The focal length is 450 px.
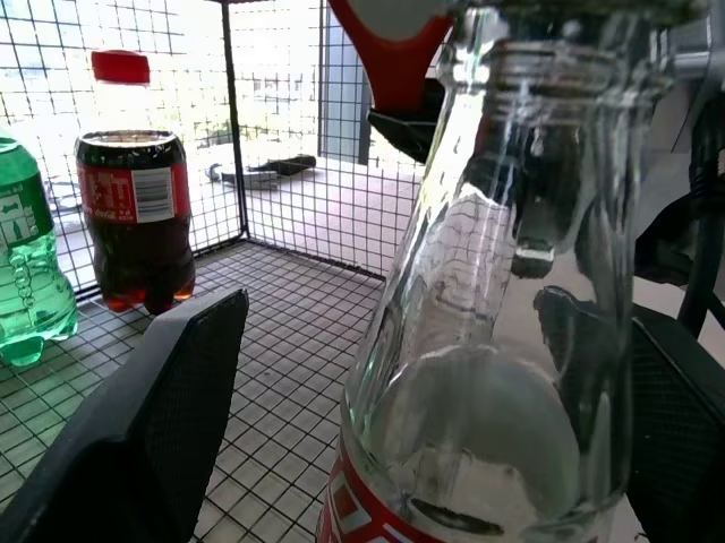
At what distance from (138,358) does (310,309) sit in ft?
0.860

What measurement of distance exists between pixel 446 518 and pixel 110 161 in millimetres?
260

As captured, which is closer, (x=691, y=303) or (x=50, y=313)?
(x=691, y=303)

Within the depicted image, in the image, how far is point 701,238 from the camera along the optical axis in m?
0.125

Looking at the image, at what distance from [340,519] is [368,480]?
0.013 m

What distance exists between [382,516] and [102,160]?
25.3cm

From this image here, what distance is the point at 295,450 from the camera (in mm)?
207

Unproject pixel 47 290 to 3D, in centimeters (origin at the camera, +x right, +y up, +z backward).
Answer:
(-17.6, -1.2, -24.4)

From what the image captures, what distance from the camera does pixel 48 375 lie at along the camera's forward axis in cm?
24.3

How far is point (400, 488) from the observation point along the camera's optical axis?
75mm

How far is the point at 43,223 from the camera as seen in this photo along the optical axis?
0.236 metres

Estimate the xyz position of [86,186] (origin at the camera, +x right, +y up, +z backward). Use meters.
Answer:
(-0.162, 0.048, -0.259)

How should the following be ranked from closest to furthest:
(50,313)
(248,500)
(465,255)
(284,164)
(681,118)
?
(465,255)
(681,118)
(248,500)
(50,313)
(284,164)

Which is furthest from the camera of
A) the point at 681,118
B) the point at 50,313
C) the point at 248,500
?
the point at 50,313

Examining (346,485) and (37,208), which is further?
(37,208)

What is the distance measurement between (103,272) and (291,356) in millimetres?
133

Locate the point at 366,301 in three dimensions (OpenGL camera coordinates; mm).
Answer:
(2, -25, -340)

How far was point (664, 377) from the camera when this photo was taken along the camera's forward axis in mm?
68

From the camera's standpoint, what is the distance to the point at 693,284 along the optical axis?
13.0cm

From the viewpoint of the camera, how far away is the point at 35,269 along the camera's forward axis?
0.773 feet

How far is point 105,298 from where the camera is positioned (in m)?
0.291

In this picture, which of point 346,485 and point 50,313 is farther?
point 50,313

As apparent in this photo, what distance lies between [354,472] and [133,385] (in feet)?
0.136
